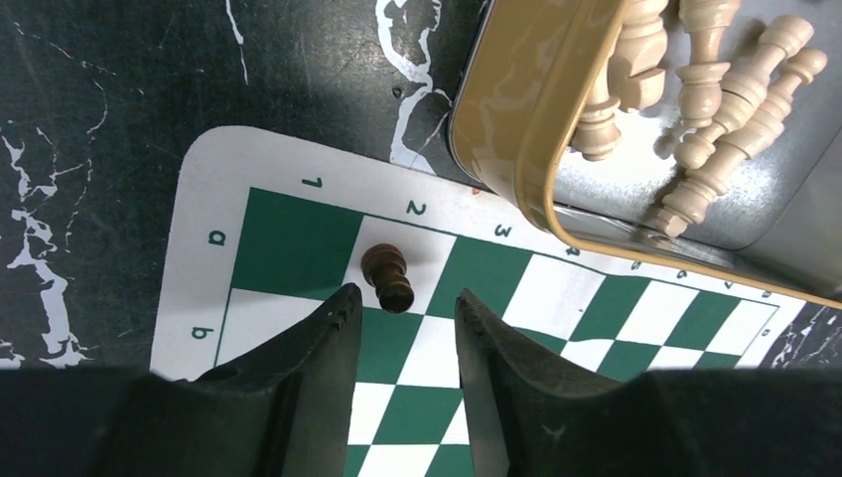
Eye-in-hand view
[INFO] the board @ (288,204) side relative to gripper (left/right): Left.
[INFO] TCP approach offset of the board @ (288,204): 0.015 meters.
